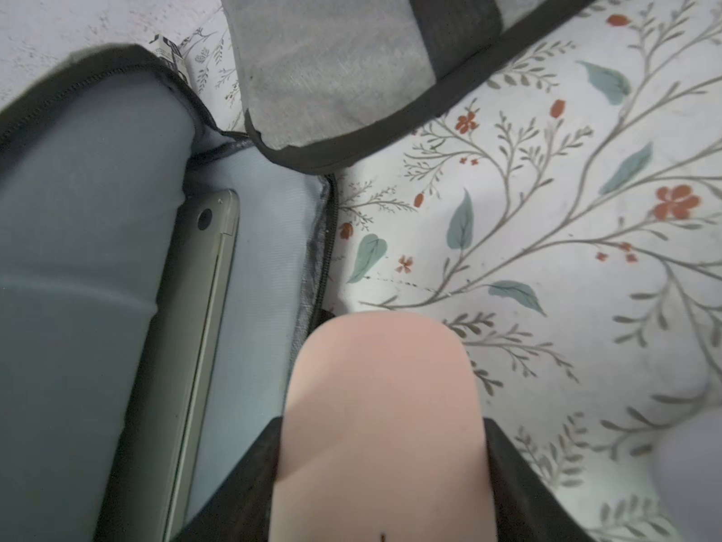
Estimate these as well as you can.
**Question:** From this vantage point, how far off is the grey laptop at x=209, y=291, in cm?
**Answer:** It's about 20.9 cm away.

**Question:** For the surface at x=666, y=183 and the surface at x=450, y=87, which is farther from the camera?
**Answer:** The surface at x=450, y=87 is deeper.

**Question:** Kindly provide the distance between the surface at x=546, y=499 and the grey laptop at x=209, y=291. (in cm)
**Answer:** Approximately 20.5 cm.

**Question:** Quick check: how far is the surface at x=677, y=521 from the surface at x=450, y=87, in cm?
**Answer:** ~20.2 cm

